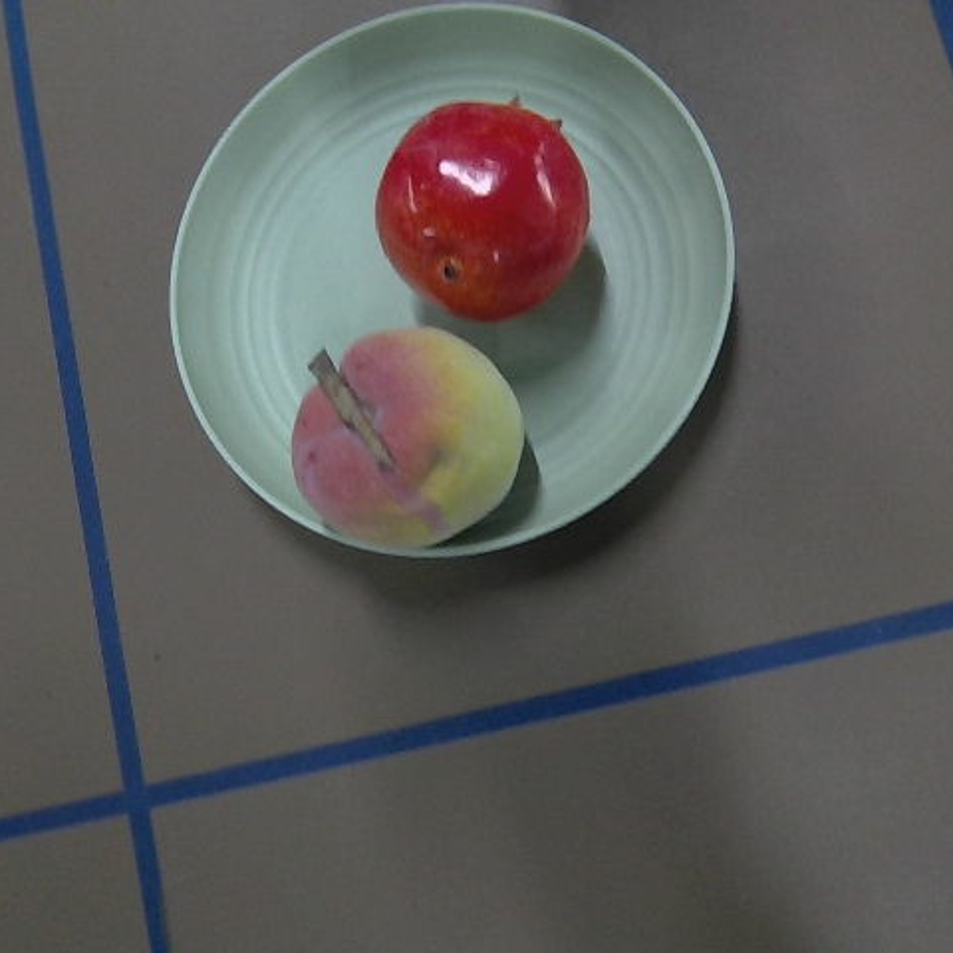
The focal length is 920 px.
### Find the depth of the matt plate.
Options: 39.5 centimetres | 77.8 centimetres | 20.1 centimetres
39.5 centimetres

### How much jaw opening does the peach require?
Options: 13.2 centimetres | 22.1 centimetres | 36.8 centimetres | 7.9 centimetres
7.9 centimetres

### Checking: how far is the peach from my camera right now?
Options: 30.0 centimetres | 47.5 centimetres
30.0 centimetres

